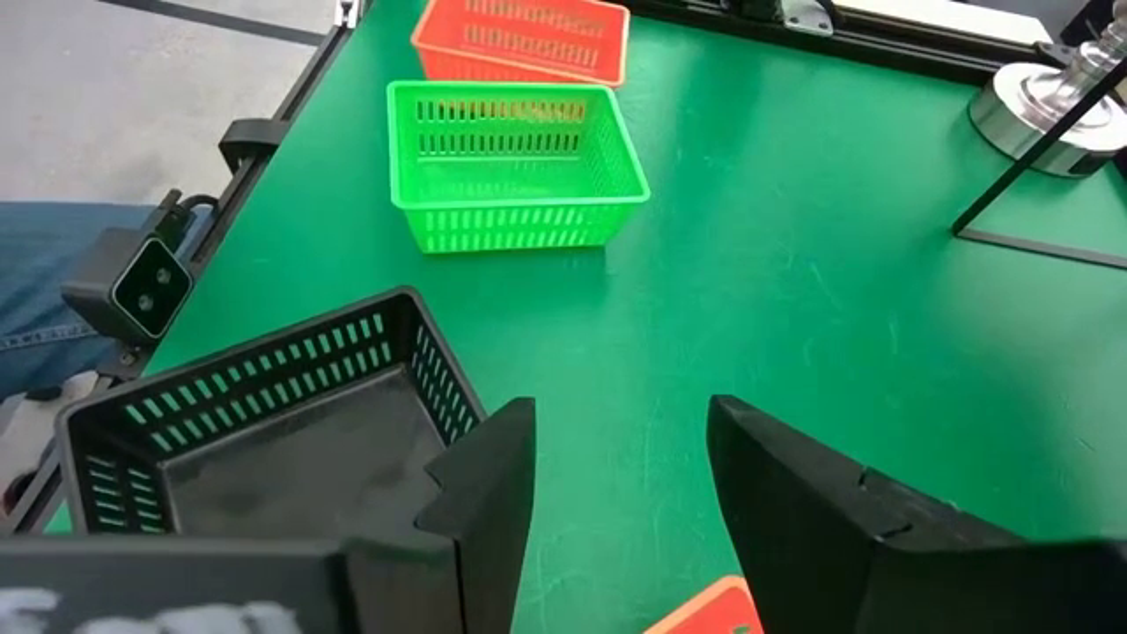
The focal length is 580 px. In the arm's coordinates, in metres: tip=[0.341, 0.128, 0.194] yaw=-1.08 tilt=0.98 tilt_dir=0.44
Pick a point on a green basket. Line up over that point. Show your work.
Green basket: pixel (518, 176)
Spot straight below the gripper: (557, 600)
Gap right in the picture ~ -0.033 m
Gap up in the picture ~ 0.278 m
Picture right, in the arm's axes = (cos(yaw), sin(yaw)) = (cos(-1.08), sin(-1.08)) = (0.471, -0.882)
Picture up, in the arm's axes = (-sin(yaw), cos(yaw)) = (0.882, 0.471)
Move = gap right * picture right + gap up * picture up = -0.033 * (0.471, -0.882) + 0.278 * (0.882, 0.471) = (0.230, 0.160) m
Target = tip + move = (0.341, 0.128) + (0.230, 0.160) = (0.571, 0.288) m
Length of the move = sqrt(0.230**2 + 0.160**2) = 0.280 m
Lined up already (within 0.02 m)? 0.280 >= 0.02, so no
